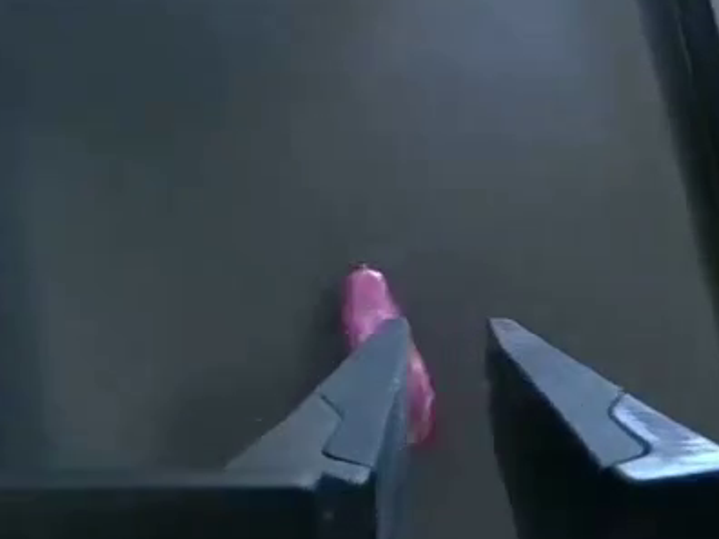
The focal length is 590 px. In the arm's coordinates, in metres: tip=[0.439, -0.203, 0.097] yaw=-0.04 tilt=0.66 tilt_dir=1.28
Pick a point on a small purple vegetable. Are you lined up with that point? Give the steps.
Small purple vegetable: pixel (369, 302)
Where the gripper would land if lowered vertically: (382, 387)
Offset right in the picture ≈ -0.006 m
Offset up in the picture ≈ 0.028 m
Picture right, in the arm's axes = (cos(yaw), sin(yaw)) = (cos(-0.04), sin(-0.04)) = (0.999, -0.040)
Picture up, in the arm's axes = (-sin(yaw), cos(yaw)) = (0.040, 0.999)
Move = offset right * picture right + offset up * picture up = -0.006 * (0.999, -0.040) + 0.028 * (0.040, 0.999) = (-0.005, 0.028) m
Goal = tip + move = (0.439, -0.203) + (-0.005, 0.028) = (0.434, -0.175) m
Distance to move = sqrt((-0.005)^2 + 0.028^2) = 0.028 m
Lined up (within 0.02 m)? 0.028 >= 0.02, so no
